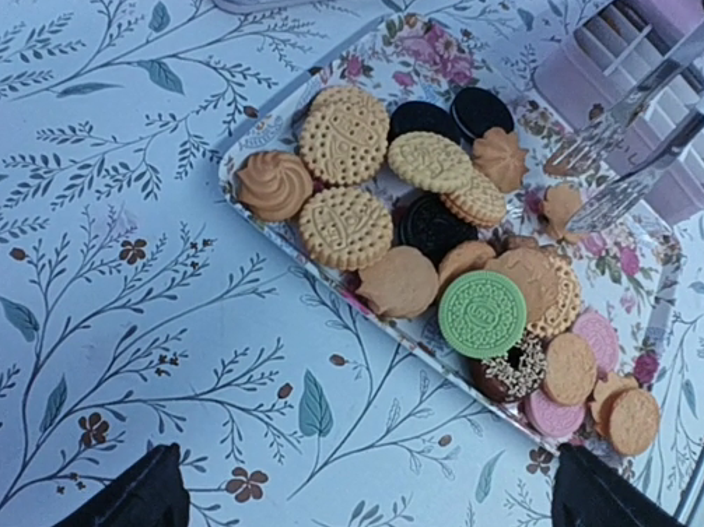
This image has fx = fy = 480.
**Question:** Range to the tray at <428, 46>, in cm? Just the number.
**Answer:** 33

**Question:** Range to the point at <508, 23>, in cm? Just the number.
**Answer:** 37

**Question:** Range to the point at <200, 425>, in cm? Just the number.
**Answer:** 21

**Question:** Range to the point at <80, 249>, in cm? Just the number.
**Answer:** 22

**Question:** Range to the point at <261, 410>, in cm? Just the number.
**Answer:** 22

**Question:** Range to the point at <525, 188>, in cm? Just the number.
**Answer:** 31

